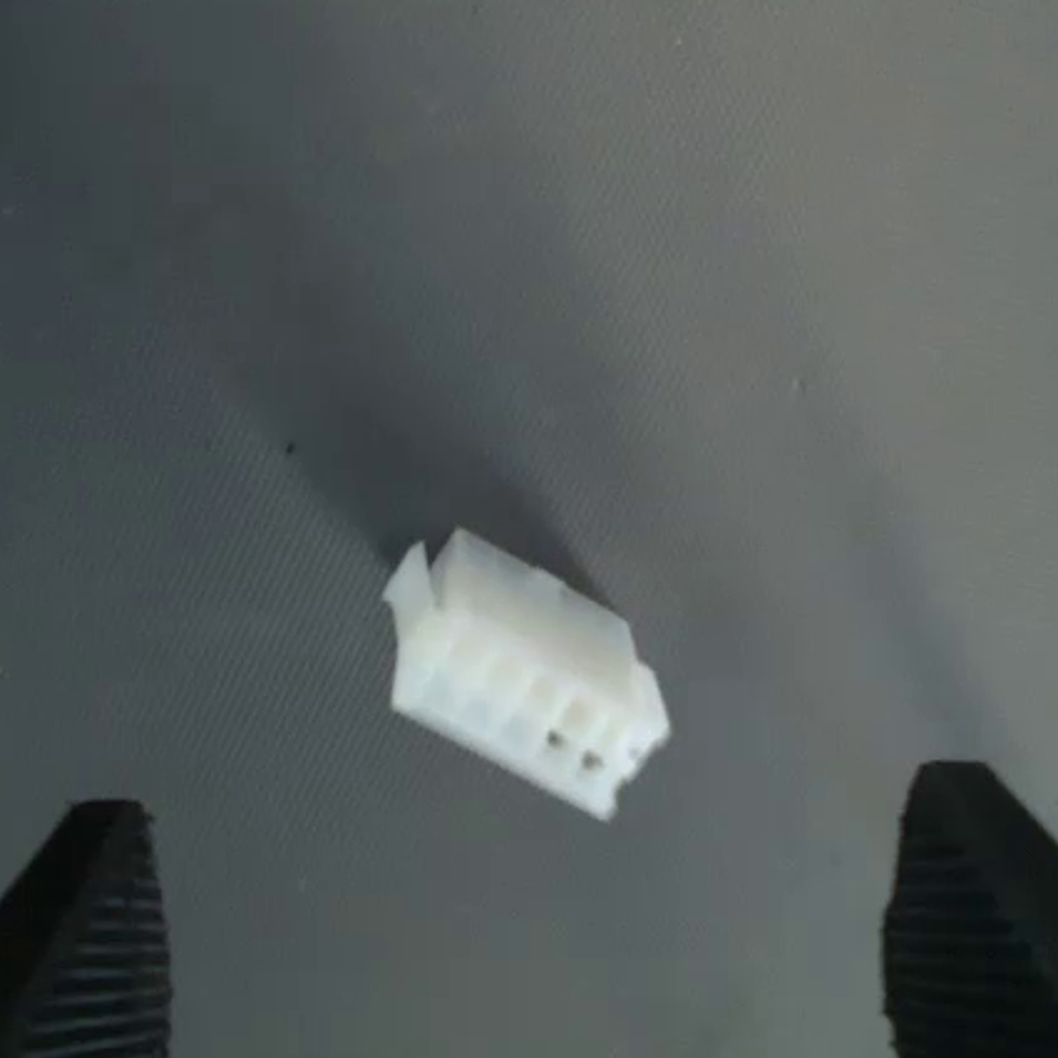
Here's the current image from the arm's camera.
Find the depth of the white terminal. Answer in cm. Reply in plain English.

Roughly 14 cm from the viewpoint.

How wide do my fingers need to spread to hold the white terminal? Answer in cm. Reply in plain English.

3 cm wide.

